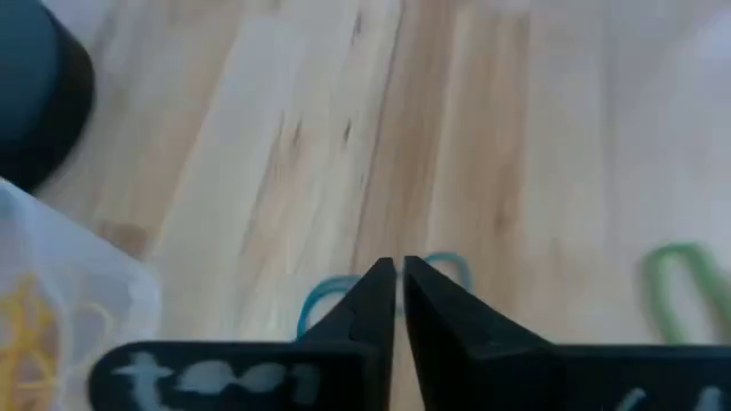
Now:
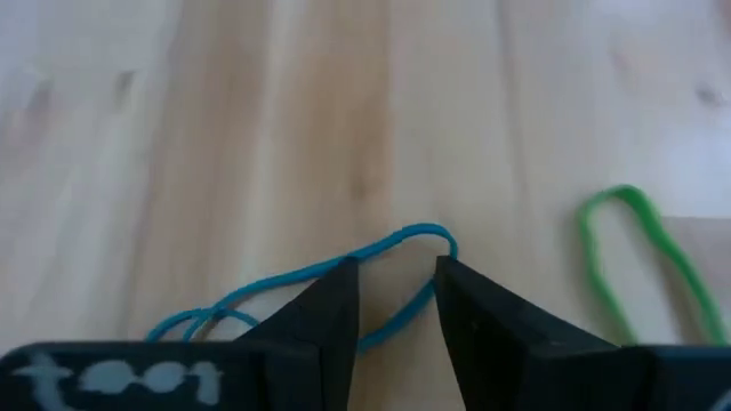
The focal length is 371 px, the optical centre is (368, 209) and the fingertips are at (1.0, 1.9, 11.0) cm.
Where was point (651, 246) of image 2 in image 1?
[703, 290]
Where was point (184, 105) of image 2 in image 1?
[386, 149]
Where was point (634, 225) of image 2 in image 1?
[691, 274]
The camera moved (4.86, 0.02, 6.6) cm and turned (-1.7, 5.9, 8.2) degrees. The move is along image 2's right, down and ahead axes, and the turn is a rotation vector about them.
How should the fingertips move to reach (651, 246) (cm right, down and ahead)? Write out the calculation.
Match in image 1: (703, 290)
Lens distortion: small, but the point shifts too little to triangulate reliably
Estimated depth ≈ 11.9 cm
Right of the camera = (x - centre x) * depth / focal length = (651 - 368) * 11.9 / 371 = 9.1 cm
Down from the camera = (y - centre y) * depth / focal length = (246 - 209) * 11.9 / 371 = 1.2 cm
From the fingertips = (right, down, depth) - fingertips = (9.1, 1.2, 11.9) - (1.0, 1.9, 11.0) = (8.1, -0.7, 0.9) cm
Between the fingers? no
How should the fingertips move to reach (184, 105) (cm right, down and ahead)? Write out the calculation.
Match in image 1: (386, 149)
Lens distortion: small
Corrected for the turn = (386, 149) rotated by (1.7, -5.9, -8.2) degrees = (338, 138)
Shift in x = 338 - 184 = 154 px
Pixels from centre = 338 - 368 = -30 px
Depth = (focal length * move right - pixels from centre * move ahead) / shift = (371 * 4.86 - (-30) * 6.6) / 154 = (1803.06 - (-198)) / 154 = 2001.06 / 154 = 13.0 cm
Right of the camera = (x - centre x) * depth / focal length = (184 - 368) * 13.0 / 371 = -6.4 cm
Down from the camera = (y - centre y) * depth / focal length = (105 - 209) * 13.0 / 371 = -3.6 cm
From the fingertips = (right, down, depth) - fingertips = (-6.4, -3.6, 13.0) - (1.0, 1.9, 11.0) = (-7.4, -5.5, 2.0) cm
Between the fingers? no
